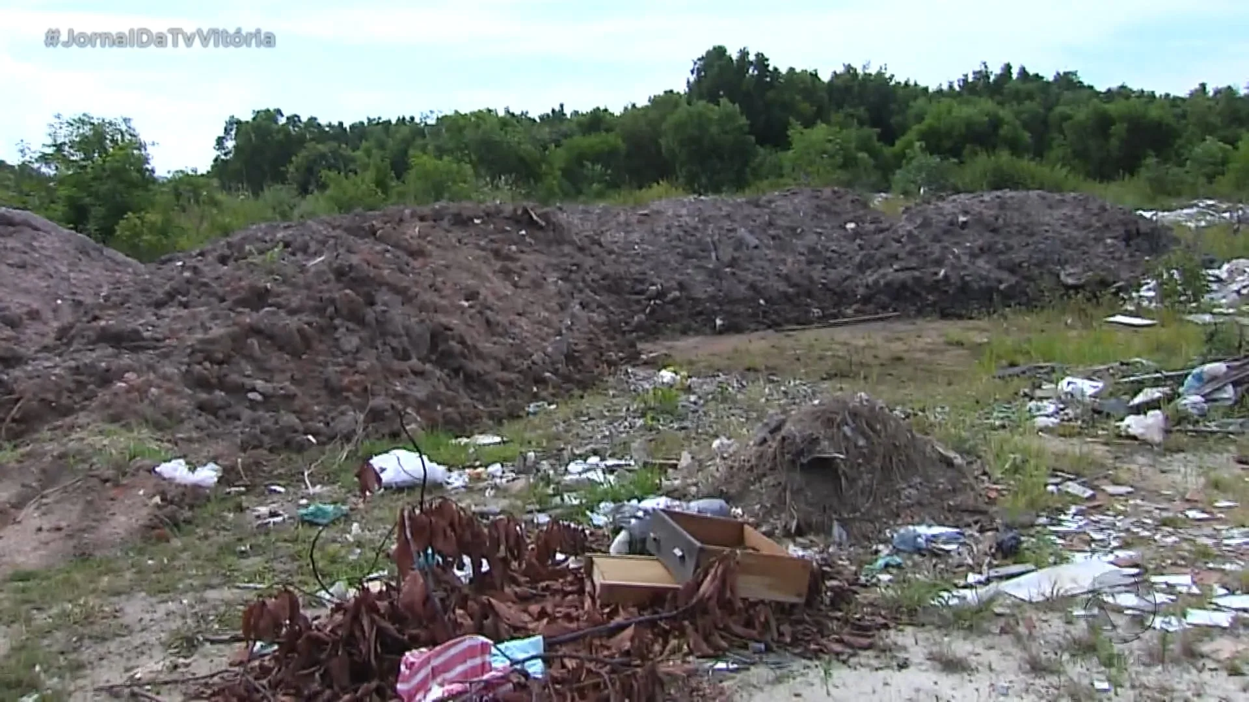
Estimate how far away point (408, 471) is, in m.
5.441
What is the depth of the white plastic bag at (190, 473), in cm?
524.2
